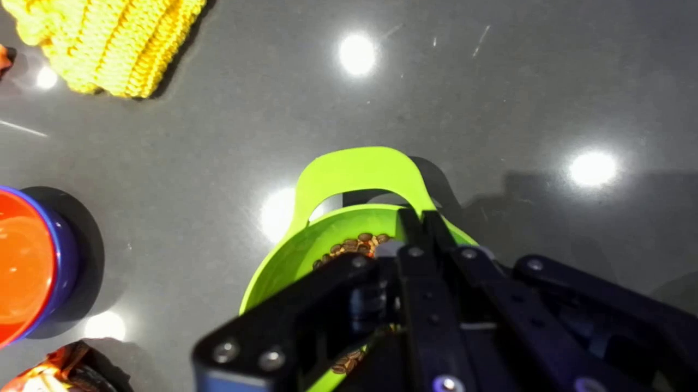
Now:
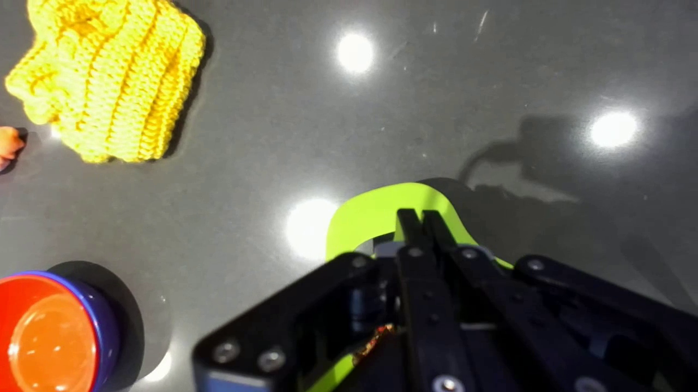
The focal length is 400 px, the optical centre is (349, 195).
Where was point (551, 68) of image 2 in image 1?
[532, 70]
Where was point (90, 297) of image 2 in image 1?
[58, 225]
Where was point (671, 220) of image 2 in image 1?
[619, 227]
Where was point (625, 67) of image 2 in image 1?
[599, 79]
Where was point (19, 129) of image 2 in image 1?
[9, 49]
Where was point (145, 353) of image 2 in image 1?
[102, 287]
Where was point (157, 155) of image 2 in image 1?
[144, 94]
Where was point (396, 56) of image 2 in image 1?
[390, 36]
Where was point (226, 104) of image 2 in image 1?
[220, 55]
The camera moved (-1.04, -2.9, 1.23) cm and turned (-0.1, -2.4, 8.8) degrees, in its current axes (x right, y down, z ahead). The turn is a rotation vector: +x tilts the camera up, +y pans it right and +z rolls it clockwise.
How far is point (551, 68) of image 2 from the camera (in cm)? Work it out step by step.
In image 1: (532, 70)
Lens distortion: small
Without the rotation = (532, 70) rotated by (0.1, 2.4, -8.8) degrees = (531, 38)
Parallax in y = 38 - 68 = -30 px
Pixels from centre = 38 - 195 = -157 px
Depth = (focal length × move down - pixels from centre × move ahead) / parallax = (400 × (-2.9) - (-157) × 1.23) / (-30) = (-1160 - (-193.11)) / (-30) = -966.89 / (-30) = 32.2 cm
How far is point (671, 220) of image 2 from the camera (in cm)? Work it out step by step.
In image 1: (619, 227)
Lens distortion: small
Without the rotation = (619, 227) rotated by (0.1, 2.4, -8.8) degrees = (646, 183)
Parallax in y = 183 - 220 = -37 px
Pixels from centre = 183 - 195 = -12 px
Depth = (focal length × move down - pixels from centre × move ahead) / parallax = (400 × (-2.9) - (-12) × 1.23) / (-37) = (-1160 - (-14.76)) / (-37) = -1145.24 / (-37) = 31.0 cm
